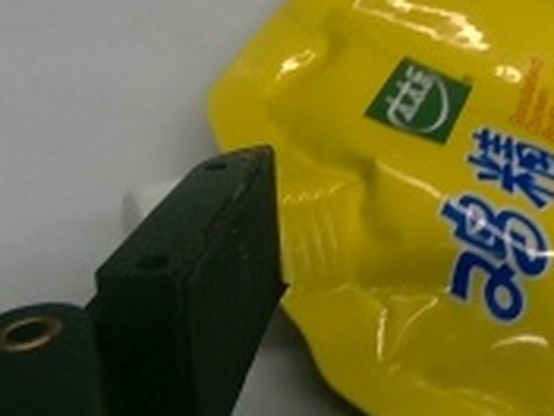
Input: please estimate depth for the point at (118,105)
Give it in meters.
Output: ~0.174m
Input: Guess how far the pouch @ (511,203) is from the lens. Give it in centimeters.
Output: ~13.7cm
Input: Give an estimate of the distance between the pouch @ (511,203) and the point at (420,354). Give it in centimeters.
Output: ~3.7cm
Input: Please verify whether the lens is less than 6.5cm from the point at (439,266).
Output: no
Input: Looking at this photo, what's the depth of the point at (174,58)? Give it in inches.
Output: ~7.2in
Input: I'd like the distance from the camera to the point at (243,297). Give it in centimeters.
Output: ~8.6cm
